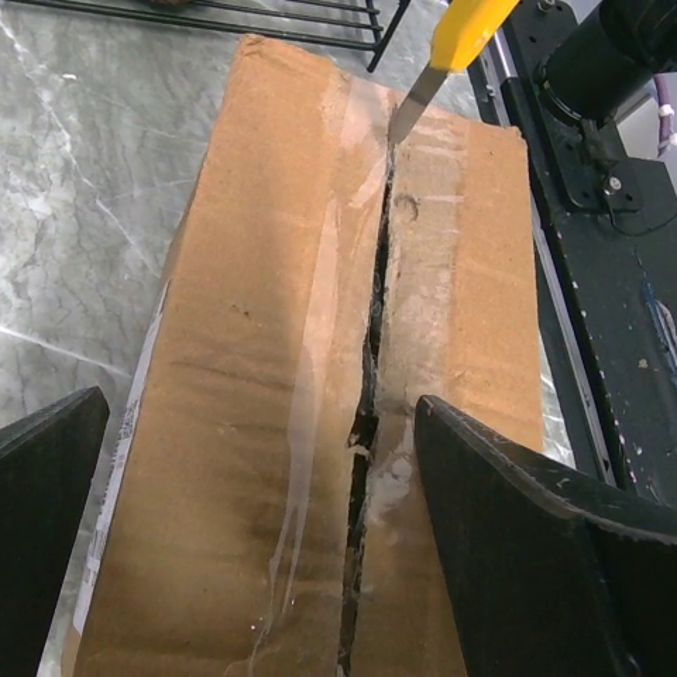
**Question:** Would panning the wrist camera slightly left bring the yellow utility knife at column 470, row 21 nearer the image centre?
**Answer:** no

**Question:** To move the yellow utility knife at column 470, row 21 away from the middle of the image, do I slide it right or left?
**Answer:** right

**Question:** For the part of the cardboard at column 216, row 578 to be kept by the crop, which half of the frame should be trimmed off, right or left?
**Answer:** right

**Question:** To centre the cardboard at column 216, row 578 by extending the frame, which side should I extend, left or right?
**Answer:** left

